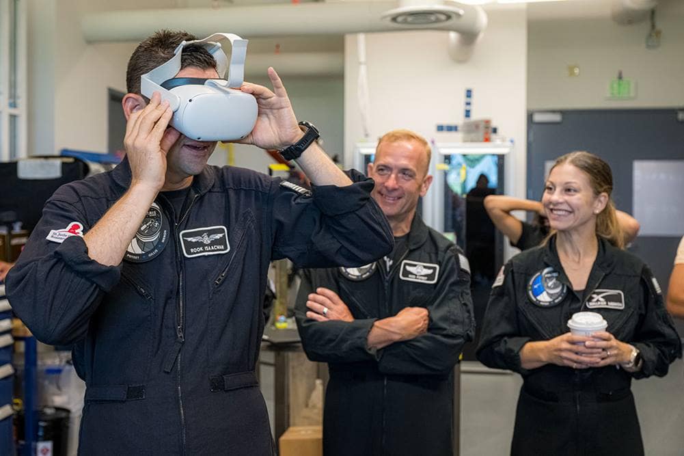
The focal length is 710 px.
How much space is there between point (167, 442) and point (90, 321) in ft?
0.89

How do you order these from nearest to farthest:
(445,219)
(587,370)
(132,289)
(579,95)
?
1. (132,289)
2. (587,370)
3. (445,219)
4. (579,95)

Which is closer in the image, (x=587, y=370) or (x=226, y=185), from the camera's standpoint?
(x=226, y=185)

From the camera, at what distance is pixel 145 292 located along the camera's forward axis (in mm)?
1321

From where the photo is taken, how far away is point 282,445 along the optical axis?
277 centimetres

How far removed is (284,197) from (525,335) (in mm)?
1090

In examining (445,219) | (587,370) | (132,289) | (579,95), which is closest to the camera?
(132,289)

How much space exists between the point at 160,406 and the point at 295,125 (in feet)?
1.97

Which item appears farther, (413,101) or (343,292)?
(413,101)

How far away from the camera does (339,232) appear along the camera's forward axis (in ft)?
4.83

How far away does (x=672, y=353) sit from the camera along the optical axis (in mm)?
2164

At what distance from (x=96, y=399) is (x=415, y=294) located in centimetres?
114

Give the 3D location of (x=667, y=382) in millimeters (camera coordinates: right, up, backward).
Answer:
(2540, -1206, -5523)

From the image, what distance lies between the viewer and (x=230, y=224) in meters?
1.43

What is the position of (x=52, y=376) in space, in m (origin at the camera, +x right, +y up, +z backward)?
(-1.54, -0.79, -3.77)

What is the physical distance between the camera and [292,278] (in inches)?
208

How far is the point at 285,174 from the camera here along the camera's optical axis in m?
6.24

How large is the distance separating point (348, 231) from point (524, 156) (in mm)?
4818

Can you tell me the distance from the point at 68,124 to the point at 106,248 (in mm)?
4569

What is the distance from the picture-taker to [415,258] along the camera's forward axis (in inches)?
87.4

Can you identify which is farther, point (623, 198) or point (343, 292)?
point (623, 198)

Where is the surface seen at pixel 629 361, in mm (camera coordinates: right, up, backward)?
(831, -385, -2043)

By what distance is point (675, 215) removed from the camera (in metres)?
6.59
